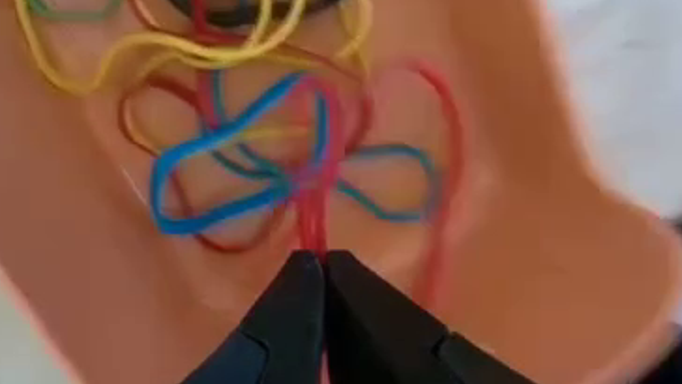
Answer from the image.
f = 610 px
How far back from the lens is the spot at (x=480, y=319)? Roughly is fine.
From the viewpoint of this photo, the spot at (x=480, y=319) is 19 cm away.

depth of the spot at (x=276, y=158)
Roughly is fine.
The spot at (x=276, y=158) sits 20 cm from the camera.

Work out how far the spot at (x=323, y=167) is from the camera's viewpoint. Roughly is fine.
The distance between the lens and the spot at (x=323, y=167) is 21 cm.

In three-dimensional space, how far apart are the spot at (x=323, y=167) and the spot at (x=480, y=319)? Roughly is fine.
A straight line from the spot at (x=323, y=167) to the spot at (x=480, y=319) would be 7 cm long.

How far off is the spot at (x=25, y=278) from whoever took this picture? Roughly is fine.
Along the camera's viewing axis, the spot at (x=25, y=278) is 13 cm out.

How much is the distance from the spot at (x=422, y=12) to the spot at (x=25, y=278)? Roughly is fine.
The distance from the spot at (x=422, y=12) to the spot at (x=25, y=278) is 14 cm.

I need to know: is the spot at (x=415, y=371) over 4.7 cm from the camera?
Yes

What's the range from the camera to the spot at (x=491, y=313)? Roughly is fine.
The spot at (x=491, y=313) lies at roughly 19 cm from the camera.

